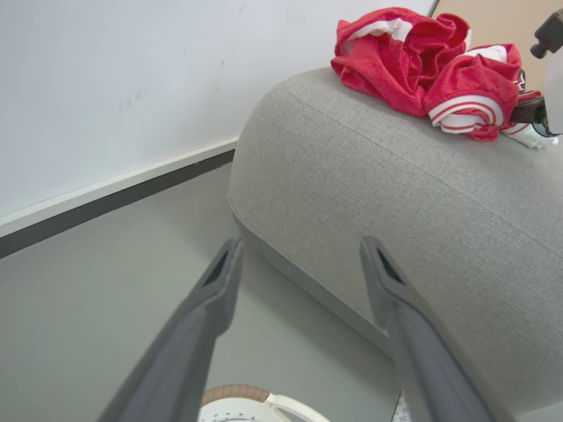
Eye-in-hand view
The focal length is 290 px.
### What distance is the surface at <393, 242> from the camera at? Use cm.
32.9 cm

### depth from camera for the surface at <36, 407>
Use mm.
321 mm

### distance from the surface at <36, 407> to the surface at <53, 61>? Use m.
0.421 m

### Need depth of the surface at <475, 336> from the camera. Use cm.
31.1 cm

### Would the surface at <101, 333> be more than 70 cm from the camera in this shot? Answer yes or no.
No

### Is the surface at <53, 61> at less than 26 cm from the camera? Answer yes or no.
No

